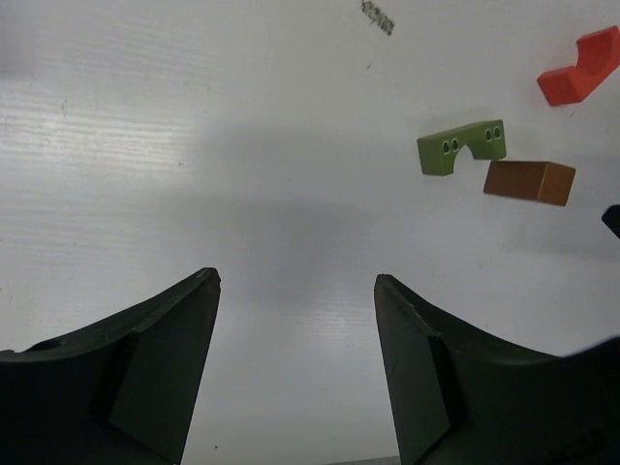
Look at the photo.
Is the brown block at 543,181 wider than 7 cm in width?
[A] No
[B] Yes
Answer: A
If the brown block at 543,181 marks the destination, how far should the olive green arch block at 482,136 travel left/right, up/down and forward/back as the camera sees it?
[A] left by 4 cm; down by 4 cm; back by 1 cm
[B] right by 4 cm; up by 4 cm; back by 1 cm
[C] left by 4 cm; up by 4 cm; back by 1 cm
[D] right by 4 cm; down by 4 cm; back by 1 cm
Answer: D
